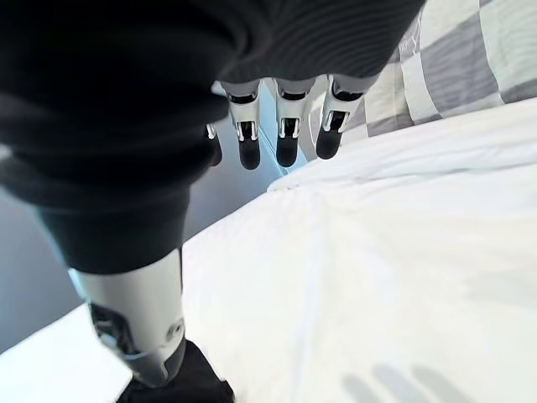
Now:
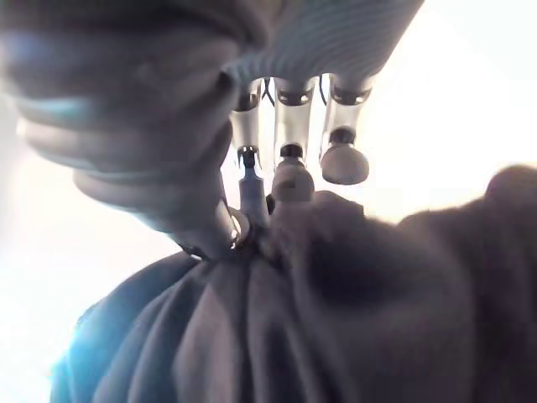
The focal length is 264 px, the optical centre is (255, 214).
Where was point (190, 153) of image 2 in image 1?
moved
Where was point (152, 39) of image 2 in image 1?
on the gripper
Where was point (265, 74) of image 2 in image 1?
on the gripper
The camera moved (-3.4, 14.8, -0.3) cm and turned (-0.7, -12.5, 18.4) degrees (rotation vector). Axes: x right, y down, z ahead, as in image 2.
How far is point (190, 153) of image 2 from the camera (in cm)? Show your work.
In image 1: it moved, so can't triangulate
Depth by eye ≈ 6.6 cm
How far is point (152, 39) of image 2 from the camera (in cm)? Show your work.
In image 1: it moves with the camera, so can't triangulate
Depth by eye ≈ 4.6 cm
